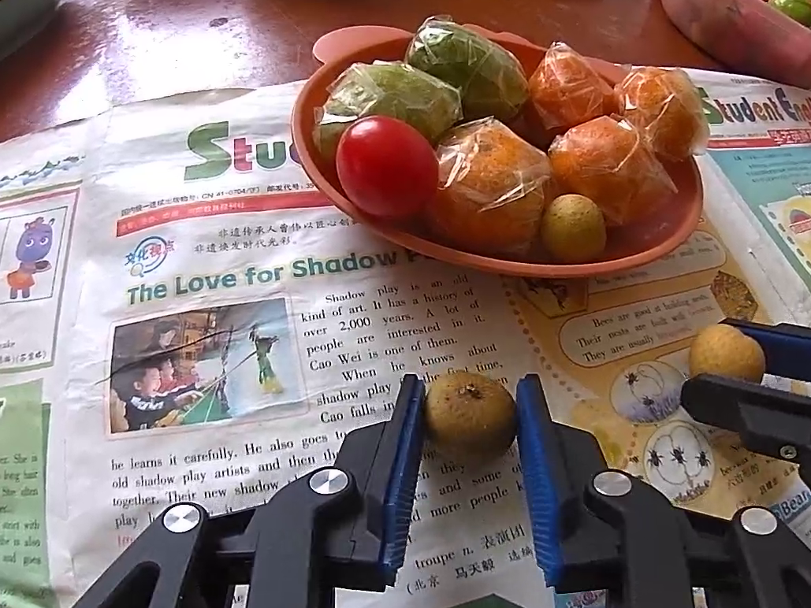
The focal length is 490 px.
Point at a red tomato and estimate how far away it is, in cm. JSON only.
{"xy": [387, 165], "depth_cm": 12.3}
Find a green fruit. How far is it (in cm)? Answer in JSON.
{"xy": [790, 2], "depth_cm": 28.0}
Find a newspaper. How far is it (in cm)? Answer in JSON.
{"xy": [111, 318], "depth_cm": 12.5}
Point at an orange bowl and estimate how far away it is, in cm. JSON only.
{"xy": [636, 244], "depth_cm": 16.2}
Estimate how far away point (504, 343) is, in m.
0.15
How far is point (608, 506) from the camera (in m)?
0.07
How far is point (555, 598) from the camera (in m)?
0.11
